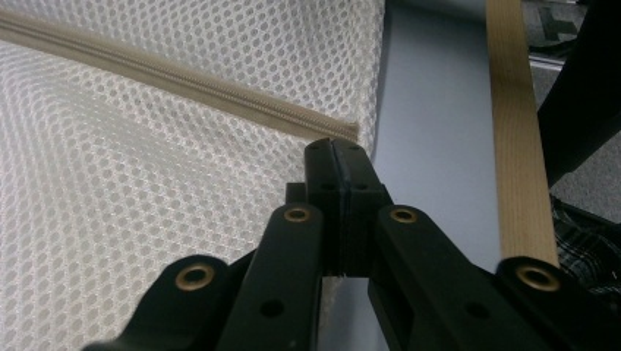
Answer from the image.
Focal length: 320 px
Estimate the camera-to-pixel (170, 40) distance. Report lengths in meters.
0.135 meters
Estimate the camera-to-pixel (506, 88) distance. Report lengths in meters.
0.165 meters
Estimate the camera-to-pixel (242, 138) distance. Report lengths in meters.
0.114 meters
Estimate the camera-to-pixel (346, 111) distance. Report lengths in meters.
0.124 meters
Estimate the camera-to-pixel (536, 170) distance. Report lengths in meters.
0.144 meters
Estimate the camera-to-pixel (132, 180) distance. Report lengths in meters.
0.105 meters
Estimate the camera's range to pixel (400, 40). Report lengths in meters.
0.151 meters
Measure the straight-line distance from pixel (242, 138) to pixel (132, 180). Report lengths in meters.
0.039 meters
